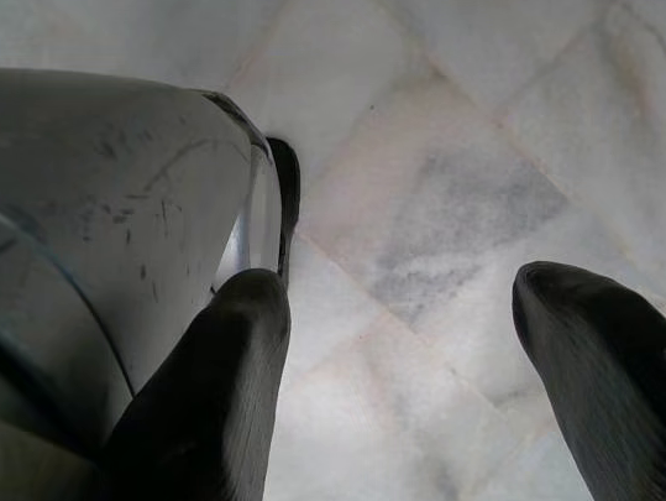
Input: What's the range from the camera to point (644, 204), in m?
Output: 0.604 m
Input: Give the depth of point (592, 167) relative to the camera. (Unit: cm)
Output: 59.6 cm
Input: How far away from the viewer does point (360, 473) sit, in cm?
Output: 65.5 cm
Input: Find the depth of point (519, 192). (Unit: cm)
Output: 60.0 cm
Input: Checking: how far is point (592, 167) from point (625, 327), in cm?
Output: 60.7 cm
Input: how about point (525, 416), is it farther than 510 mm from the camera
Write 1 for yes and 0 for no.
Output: 1
